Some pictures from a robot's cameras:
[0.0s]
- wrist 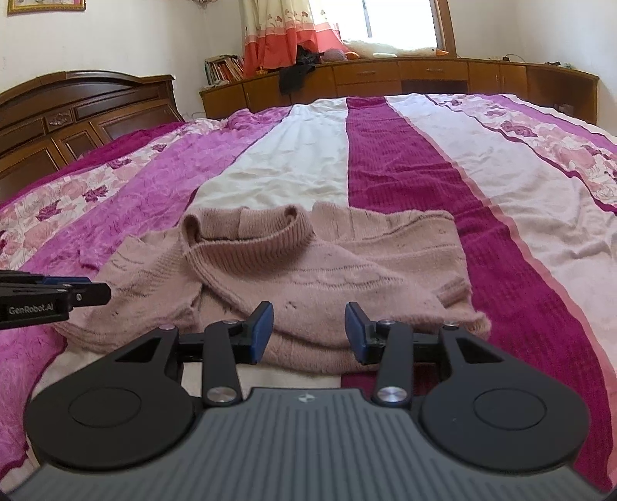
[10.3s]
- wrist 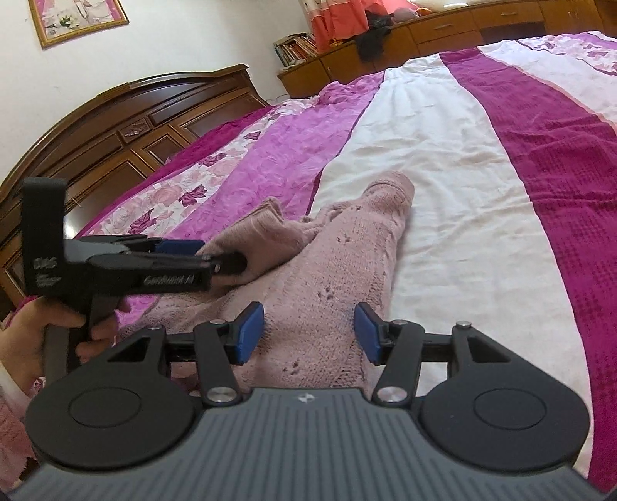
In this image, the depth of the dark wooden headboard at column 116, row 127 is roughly 102.1 cm.
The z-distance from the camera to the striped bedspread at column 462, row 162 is 31.9 cm.
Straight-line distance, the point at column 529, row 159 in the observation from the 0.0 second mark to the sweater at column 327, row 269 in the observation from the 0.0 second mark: 45.7 cm.
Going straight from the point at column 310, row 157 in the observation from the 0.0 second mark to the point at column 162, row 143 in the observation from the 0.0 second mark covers 87.5 cm.
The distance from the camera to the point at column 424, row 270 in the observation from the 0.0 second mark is 23.3 cm.
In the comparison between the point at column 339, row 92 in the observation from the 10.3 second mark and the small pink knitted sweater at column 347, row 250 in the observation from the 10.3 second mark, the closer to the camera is the small pink knitted sweater at column 347, row 250 in the observation from the 10.3 second mark.
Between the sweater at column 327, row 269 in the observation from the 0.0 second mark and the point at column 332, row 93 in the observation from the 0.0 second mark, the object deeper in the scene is the point at column 332, row 93 in the observation from the 0.0 second mark.
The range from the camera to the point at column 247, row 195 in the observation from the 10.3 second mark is 56.0 cm.
